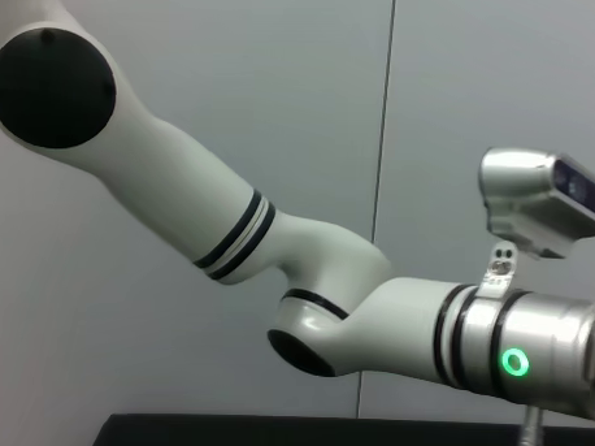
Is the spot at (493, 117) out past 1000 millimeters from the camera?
Nope.
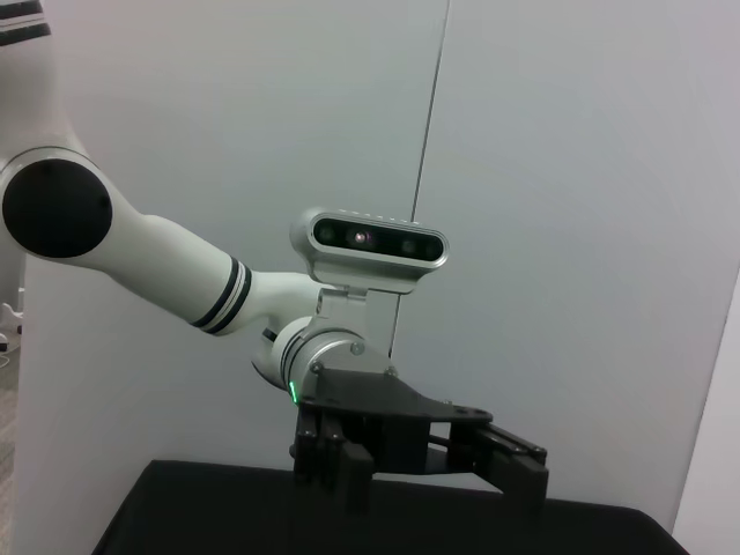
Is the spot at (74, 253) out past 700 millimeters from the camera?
Nope.
